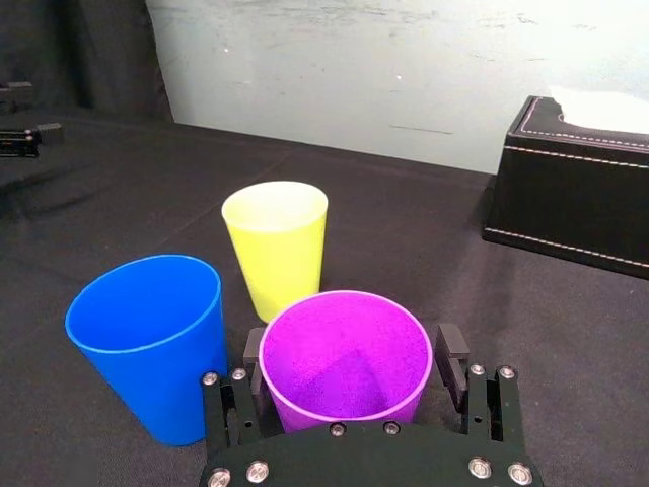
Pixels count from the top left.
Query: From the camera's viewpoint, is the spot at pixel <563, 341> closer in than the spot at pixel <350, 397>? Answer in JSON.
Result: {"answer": false}
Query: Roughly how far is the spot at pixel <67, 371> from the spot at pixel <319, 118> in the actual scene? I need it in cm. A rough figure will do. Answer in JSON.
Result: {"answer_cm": 70}
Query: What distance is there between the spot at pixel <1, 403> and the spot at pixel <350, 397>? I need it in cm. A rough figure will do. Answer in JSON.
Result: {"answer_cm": 20}
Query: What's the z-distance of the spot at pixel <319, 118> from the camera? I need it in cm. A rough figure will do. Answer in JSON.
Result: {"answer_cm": 84}
